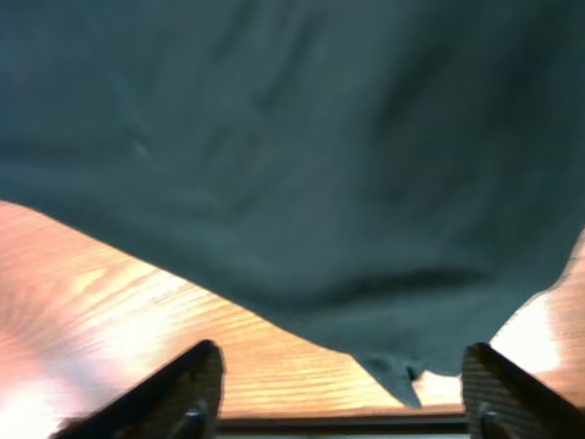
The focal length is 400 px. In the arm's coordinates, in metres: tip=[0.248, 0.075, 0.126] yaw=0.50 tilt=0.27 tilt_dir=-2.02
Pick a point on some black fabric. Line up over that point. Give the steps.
Black fabric: pixel (351, 156)
Where the gripper would land: (402, 141)
Error right in the image ≈ -0.027 m
Error up in the image ≈ -0.012 m
Image right, in the arm's axes = (cos(yaw), sin(yaw)) = (cos(0.50), sin(0.50)) = (0.878, 0.479)
Image up, in the arm's axes = (-sin(yaw), cos(yaw)) = (-0.479, 0.878)
Move = error right × image right + error up × image up = -0.027 × (0.878, 0.479) + (-0.012) × (-0.479, 0.878) = (-0.018, -0.023) m
New position = tip + move = (0.248, 0.075) + (-0.018, -0.023) = (0.230, 0.052) m
Distance to move = √((-0.018)² + (-0.023)²) = 0.029 m
Lined up already (within 0.02 m)? 0.029 ≥ 0.02, so no
